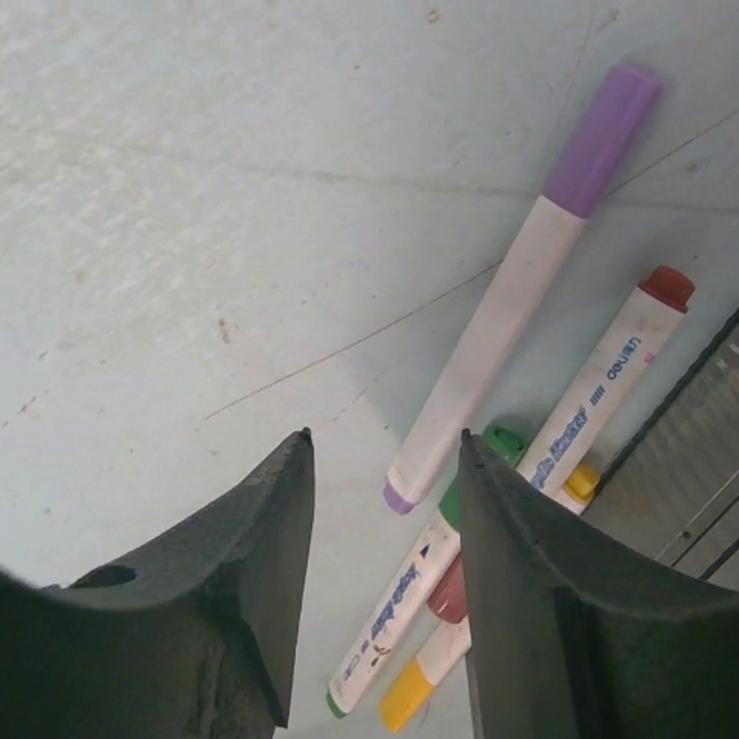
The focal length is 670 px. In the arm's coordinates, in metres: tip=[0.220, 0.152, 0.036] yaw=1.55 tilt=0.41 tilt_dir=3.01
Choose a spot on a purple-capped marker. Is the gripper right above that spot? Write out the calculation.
Purple-capped marker: at (628, 91)
Going straight down, the gripper lands at: (380, 382)
Gap right in the image ≈ 0.052 m
Gap up in the image ≈ 0.072 m
Image right, in the arm's axes = (cos(yaw), sin(yaw)) = (cos(1.55), sin(1.55)) = (0.021, 1.000)
Image up, in the arm's axes = (-sin(yaw), cos(yaw)) = (-1.000, 0.021)
Move = gap right × image right + gap up × image up = 0.052 × (0.021, 1.000) + 0.072 × (-1.000, 0.021) = (-0.071, 0.054) m
Goal = tip + move = (0.220, 0.152) + (-0.071, 0.054) = (0.149, 0.206) m
Length of the move = √((-0.071)² + 0.054²) = 0.089 m
Lined up (within 0.02 m)? 0.089 ≥ 0.02, so no
